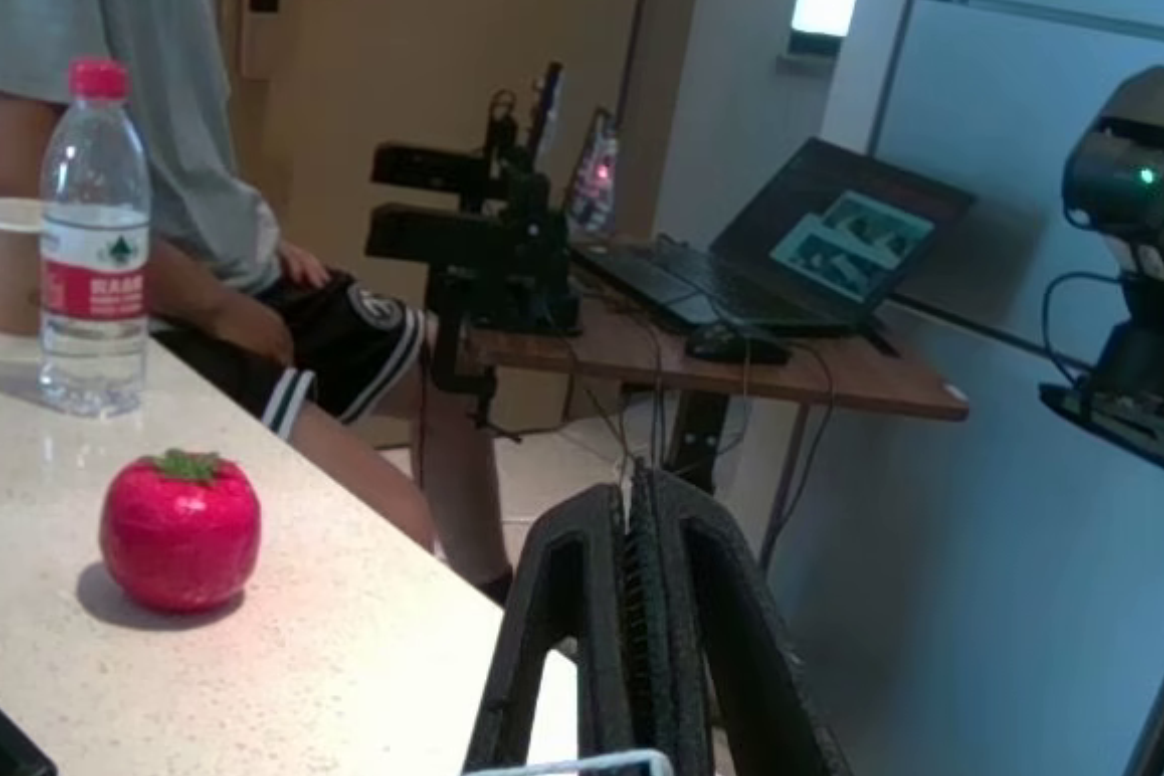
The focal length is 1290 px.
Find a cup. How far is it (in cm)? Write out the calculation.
Location: (5, 222)
Edges: (2, 198), (2, 348)
Size in pixels = 348 − 198 = 150 px
Actual size ≈ 10.1 cm
Distance = focal length × actual size ÷ size in pixels = 1290 × 10.1 ÷ 150 = 86.9 cm
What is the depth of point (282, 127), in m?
2.517
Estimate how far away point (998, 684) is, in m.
1.607
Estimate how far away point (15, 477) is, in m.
0.722
